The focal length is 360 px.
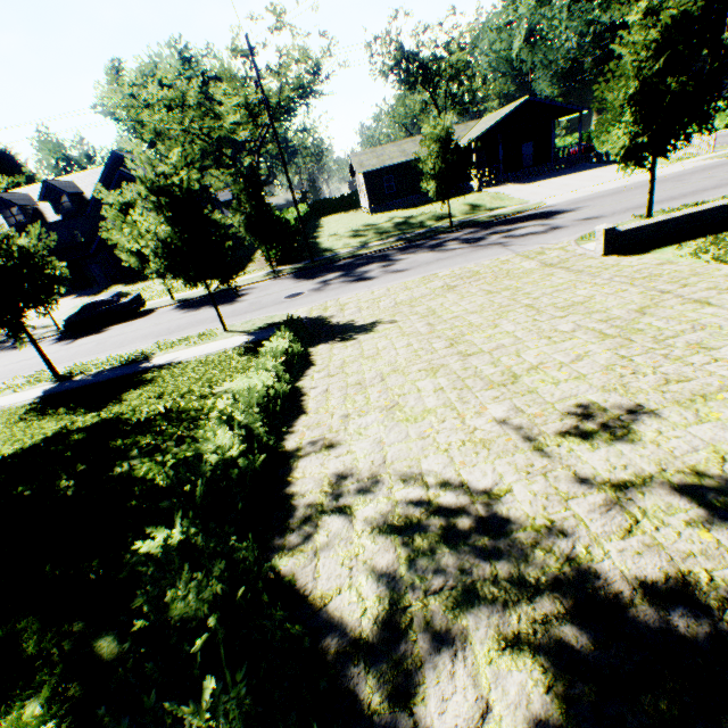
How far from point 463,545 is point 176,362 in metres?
11.9

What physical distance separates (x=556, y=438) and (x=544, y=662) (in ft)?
7.68

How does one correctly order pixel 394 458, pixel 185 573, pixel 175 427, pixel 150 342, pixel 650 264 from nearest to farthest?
1. pixel 185 573
2. pixel 394 458
3. pixel 175 427
4. pixel 650 264
5. pixel 150 342

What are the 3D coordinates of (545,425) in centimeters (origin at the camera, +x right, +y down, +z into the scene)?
(218, 75, 438)

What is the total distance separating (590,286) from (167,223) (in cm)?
1240

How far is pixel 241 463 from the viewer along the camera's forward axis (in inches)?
164

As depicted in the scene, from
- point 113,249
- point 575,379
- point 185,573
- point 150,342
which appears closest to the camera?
point 185,573

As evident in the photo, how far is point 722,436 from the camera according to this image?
11.7 feet

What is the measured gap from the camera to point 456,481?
152 inches

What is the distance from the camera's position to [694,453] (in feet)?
11.3

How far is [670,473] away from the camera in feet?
10.8

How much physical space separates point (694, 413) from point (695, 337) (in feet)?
7.50

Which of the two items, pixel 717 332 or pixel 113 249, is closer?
pixel 717 332

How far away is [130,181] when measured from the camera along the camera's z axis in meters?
31.0

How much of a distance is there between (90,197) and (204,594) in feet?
158

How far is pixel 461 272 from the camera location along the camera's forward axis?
46.2ft

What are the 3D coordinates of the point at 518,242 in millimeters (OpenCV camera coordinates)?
(6927, -5445, 16359)

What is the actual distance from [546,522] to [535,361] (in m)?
3.48

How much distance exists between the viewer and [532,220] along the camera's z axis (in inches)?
799

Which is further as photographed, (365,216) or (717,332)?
(365,216)

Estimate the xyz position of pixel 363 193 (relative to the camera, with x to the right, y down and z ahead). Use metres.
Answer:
(-0.07, -19.67, 42.09)

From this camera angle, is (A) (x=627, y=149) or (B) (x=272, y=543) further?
(A) (x=627, y=149)

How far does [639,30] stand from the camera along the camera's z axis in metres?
11.3
